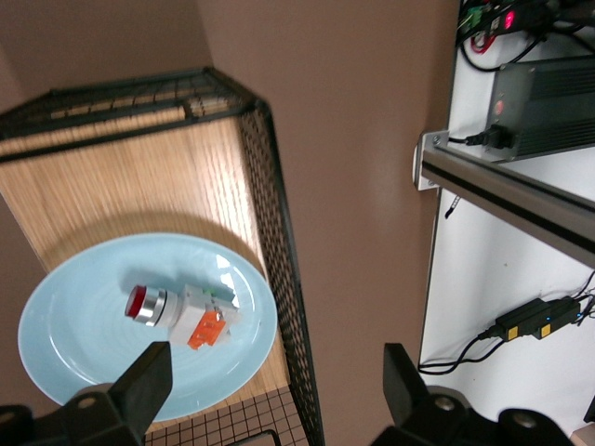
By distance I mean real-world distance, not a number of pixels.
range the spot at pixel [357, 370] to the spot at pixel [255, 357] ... 38.3 cm
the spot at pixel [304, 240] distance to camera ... 49.1 cm
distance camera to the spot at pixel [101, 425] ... 9.1 cm
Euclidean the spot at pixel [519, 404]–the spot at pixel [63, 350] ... 103.5 cm
